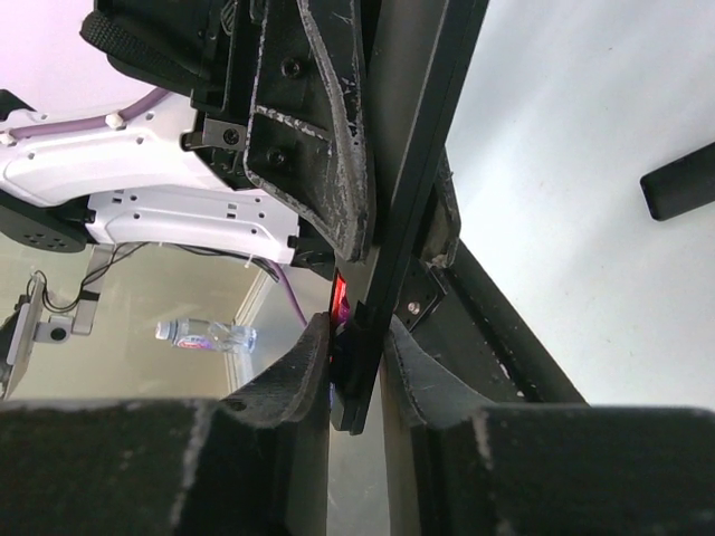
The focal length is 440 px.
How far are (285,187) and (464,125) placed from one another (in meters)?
0.414

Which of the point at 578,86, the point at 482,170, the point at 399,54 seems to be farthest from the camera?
the point at 482,170

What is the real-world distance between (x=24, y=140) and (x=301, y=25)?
0.289m

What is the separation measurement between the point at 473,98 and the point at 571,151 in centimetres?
15.9

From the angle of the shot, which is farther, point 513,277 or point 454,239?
point 513,277

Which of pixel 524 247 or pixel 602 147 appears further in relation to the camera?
pixel 524 247

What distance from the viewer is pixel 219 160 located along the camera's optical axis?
0.920 ft

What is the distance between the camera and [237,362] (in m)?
0.931

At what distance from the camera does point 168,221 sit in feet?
1.339

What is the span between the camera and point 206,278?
0.995 m

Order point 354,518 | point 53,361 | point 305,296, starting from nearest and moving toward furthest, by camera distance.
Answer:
point 354,518 < point 305,296 < point 53,361

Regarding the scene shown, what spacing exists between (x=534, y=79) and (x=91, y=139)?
39.5cm

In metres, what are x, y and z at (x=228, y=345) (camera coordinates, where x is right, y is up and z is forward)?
(-0.264, -0.147, 0.860)

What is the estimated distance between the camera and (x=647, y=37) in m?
0.344

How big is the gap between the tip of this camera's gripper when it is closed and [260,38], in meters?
0.106

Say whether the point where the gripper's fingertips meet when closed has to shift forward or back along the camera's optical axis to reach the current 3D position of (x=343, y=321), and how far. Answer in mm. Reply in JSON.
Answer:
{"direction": "back", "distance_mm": 23}

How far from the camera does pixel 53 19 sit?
0.545m

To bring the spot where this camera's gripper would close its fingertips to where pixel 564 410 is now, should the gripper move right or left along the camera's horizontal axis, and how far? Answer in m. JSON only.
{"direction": "right", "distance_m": 0.017}

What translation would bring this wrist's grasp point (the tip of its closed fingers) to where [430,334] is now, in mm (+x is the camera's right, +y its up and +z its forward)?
(75, -52, 325)

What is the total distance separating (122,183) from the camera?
12.77 inches

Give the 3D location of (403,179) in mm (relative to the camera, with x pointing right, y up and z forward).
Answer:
(9, 20, 96)

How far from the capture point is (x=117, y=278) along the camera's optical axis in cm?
91.6

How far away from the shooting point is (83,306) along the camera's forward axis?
0.769m

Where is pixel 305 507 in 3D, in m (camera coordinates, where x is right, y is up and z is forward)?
(-0.010, -0.044, 0.080)

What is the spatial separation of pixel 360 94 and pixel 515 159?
1.189 ft

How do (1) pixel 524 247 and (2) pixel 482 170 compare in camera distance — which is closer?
(1) pixel 524 247

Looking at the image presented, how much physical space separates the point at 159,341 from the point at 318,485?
40.12 inches
